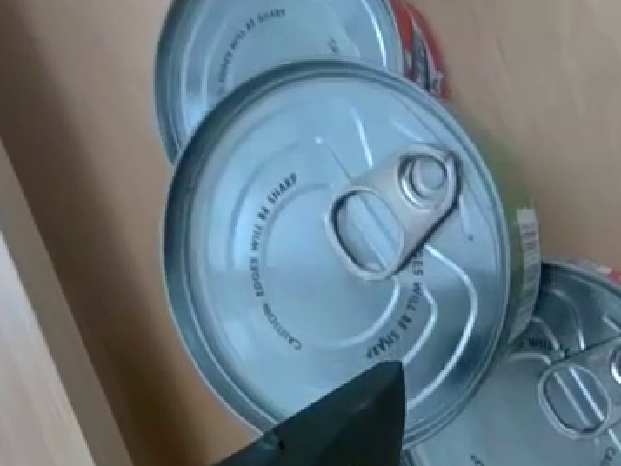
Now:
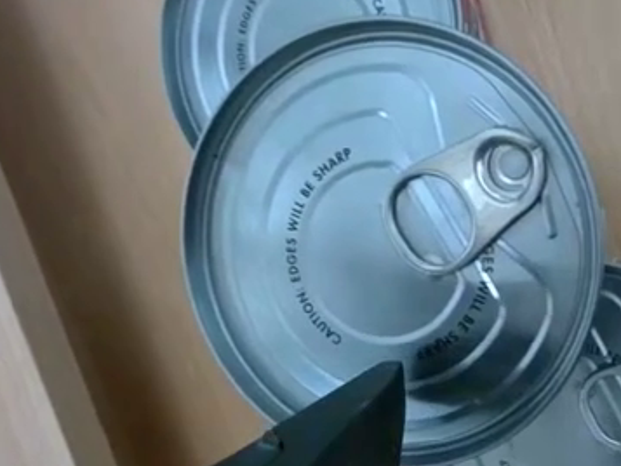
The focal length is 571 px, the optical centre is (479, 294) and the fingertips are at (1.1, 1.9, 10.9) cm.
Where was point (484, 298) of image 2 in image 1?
[418, 298]
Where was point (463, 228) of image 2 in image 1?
[393, 236]
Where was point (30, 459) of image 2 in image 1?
[57, 461]
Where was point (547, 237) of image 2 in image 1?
[465, 239]
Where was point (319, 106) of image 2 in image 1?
[268, 139]
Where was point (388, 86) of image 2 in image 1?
[323, 116]
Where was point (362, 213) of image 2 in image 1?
[309, 230]
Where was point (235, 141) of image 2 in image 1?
[203, 175]
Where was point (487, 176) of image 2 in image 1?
[411, 188]
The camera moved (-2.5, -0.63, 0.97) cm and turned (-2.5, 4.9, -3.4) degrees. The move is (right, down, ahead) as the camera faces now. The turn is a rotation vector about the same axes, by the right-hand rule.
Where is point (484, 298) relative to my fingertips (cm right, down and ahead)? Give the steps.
Match in image 1: (418, 298)
Lens distortion: small
Corrected for the turn = (418, 298) rotated by (2.5, -4.9, 3.4) degrees = (369, 268)
Parallax in x = 369 - 484 = -115 px
Pixels from centre = 369 - 479 = -110 px
Depth = (focal length · move right - pixels from centre · move ahead) / parallax = (571 · (-2.5) - (-110) · 0.97) / (-115) = (-1427.5 - (-106.7)) / (-115) = -1320.8 / (-115) = 11.5 cm
Right of the camera = (x - centre x) · depth / focal length = (484 - 479) · 11.5 / 571 = 0.1 cm
Down from the camera = (y - centre y) · depth / focal length = (298 - 294) · 11.5 / 571 = 0.1 cm
From the fingertips = (right, down, depth) - fingertips = (0.1, 0.1, 11.5) - (1.1, 1.9, 10.9) = (-1.0, -1.8, 0.6) cm
Would closing now pinch that exact spot? maybe
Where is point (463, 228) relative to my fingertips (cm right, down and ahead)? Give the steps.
Match in image 1: (393, 236)
Lens distortion: small
Corrected for the turn = (393, 236) rotated by (2.5, -4.9, 3.4) degrees = (346, 203)
Parallax in x = 346 - 463 = -117 px
Pixels from centre = 346 - 479 = -133 px
Depth = (focal length · move right - pixels from centre · move ahead) / parallax = (571 · (-2.5) - (-133) · 0.97) / (-117) = (-1427.5 - (-129.01)) / (-117) = -1298.49 / (-117) = 11.1 cm
Right of the camera = (x - centre x) · depth / focal length = (463 - 479) · 11.1 / 571 = -0.3 cm
Down from the camera = (y - centre y) · depth / focal length = (228 - 294) · 11.1 / 571 = -1.3 cm
From the fingertips = (right, down, depth) - fingertips = (-0.3, -1.3, 11.1) - (1.1, 1.9, 10.9) = (-1.4, -3.2, 0.2) cm
Would closing now pinch that exact spot? no
